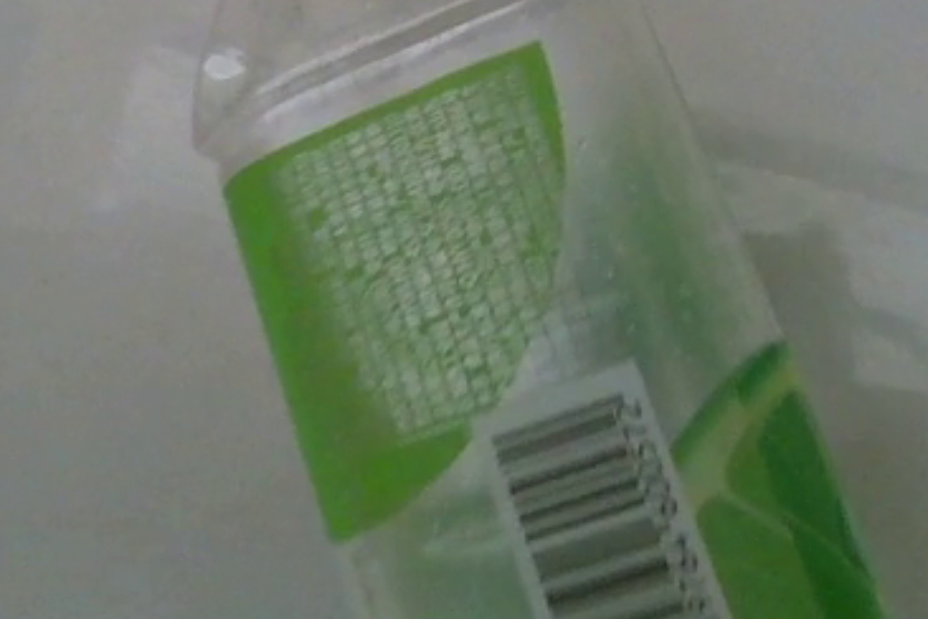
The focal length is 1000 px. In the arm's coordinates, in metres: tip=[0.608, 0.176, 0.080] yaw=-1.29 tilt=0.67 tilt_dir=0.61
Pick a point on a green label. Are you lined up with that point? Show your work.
Green label: at (399, 234)
Where the gripper would land, going straight down: (463, 521)
Gap right in the image ≈ -0.007 m
Gap up in the image ≈ 0.028 m
Image right, in the arm's axes = (cos(yaw), sin(yaw)) = (cos(-1.29), sin(-1.29)) = (0.277, -0.961)
Image up, in the arm's axes = (-sin(yaw), cos(yaw)) = (0.961, 0.277)
Move = gap right · image right + gap up · image up = -0.007 · (0.277, -0.961) + 0.028 · (0.961, 0.277) = (0.025, 0.014) m
New position = tip + move = (0.608, 0.176) + (0.025, 0.014) = (0.633, 0.190) m
Distance to move = √(0.025² + 0.014²) = 0.029 m
Lined up (within 0.02 m)? 0.029 ≥ 0.02, so no
